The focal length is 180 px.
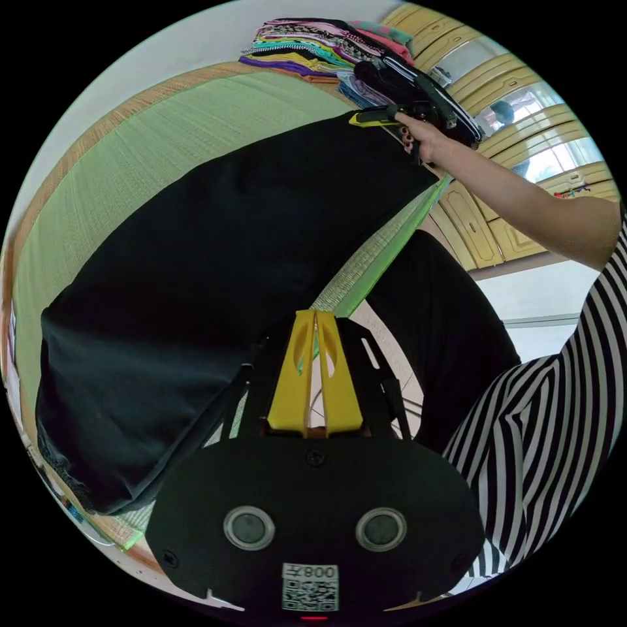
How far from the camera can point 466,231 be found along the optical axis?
112.1 centimetres

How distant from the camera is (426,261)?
314mm

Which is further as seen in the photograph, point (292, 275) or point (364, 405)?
point (292, 275)

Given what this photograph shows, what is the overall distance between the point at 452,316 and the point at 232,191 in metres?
0.413

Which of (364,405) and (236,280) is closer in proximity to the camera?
(364,405)

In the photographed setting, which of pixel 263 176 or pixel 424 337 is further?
pixel 424 337

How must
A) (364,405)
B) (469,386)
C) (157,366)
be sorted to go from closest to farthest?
1. (364,405)
2. (157,366)
3. (469,386)

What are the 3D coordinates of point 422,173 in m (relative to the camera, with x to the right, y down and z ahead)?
(0.281, -0.392, 0.346)

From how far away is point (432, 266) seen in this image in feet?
1.017

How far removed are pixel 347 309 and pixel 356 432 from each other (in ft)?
0.656

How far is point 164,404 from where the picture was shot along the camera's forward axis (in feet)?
0.513

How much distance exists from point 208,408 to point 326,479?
0.189m

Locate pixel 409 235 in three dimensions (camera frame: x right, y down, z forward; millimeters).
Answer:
(177, -163, 304)

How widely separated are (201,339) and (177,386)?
0.064m

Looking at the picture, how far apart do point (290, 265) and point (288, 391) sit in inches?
7.07

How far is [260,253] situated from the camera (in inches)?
8.27

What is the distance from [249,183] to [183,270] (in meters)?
0.151

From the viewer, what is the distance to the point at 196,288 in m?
0.182

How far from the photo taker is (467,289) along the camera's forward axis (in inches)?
11.18

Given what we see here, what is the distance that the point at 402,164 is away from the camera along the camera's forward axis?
1.071 ft

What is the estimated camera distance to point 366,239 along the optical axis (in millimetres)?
269

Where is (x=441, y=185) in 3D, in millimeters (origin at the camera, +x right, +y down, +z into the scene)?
(382, -416, 393)

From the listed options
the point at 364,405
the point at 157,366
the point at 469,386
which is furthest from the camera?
the point at 469,386
